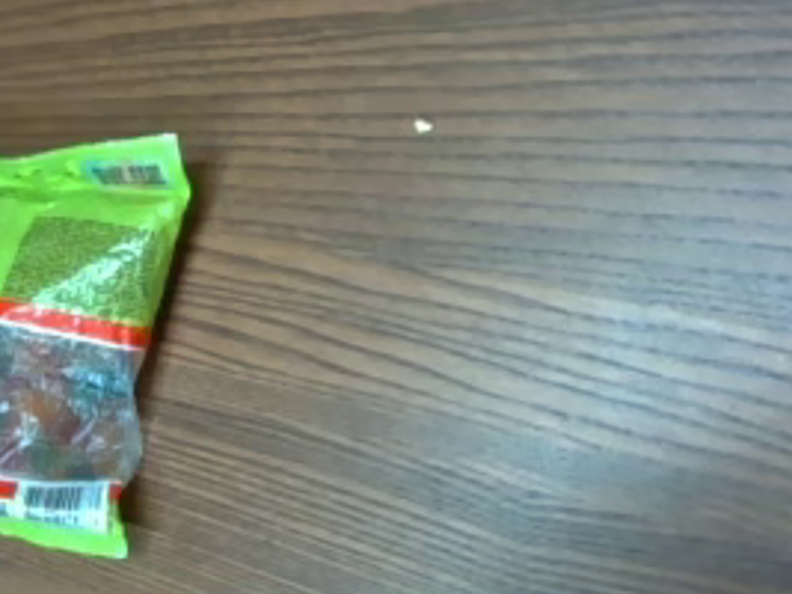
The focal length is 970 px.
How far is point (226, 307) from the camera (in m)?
0.402
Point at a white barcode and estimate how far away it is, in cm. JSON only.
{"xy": [31, 503], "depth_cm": 40.2}
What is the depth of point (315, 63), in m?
0.394
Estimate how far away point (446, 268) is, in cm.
36.5
